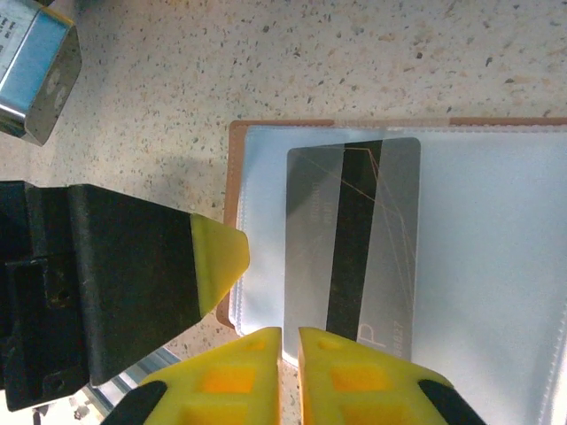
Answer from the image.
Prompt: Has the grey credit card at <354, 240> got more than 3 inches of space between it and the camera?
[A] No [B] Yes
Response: B

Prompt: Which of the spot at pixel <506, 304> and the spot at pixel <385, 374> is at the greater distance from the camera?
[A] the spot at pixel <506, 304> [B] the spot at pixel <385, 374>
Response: A

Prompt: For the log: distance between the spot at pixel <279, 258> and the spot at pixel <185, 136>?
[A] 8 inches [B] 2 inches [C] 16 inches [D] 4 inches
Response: D

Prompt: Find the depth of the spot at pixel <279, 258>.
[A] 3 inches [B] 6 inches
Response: B

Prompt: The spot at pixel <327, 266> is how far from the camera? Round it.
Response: 5 inches

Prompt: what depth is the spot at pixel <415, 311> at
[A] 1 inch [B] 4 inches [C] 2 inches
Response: B

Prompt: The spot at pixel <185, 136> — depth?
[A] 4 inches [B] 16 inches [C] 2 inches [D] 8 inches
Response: D

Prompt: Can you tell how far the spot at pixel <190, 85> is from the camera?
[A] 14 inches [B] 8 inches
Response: B

